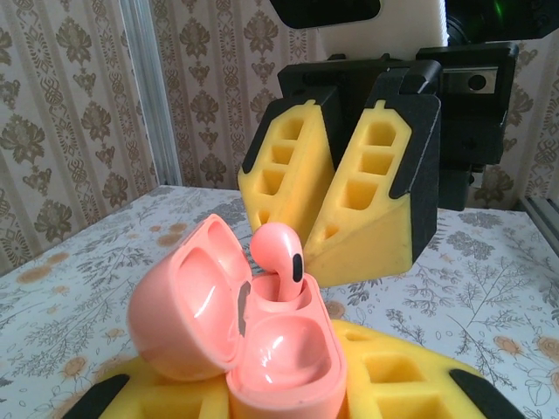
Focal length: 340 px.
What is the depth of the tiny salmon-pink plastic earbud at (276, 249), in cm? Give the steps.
Real size ≈ 2.1 cm
Endpoints: (262, 225), (301, 288)
Size in the image = √((301 - 262)² + (288 - 225)²) = 74 px
Depth = focal length × real size / size in the image = 340 × 2.1 / 74 = 9.6 cm
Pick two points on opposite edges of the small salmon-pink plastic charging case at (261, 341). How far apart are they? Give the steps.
Real size ≈ 4.1 cm
Endpoints: (151, 270), (344, 395)
Size in the image = √((344 - 151)² + (395 - 270)²) = 230 px
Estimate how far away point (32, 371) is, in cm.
31.2
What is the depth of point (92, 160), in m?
0.627
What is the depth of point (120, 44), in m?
0.666
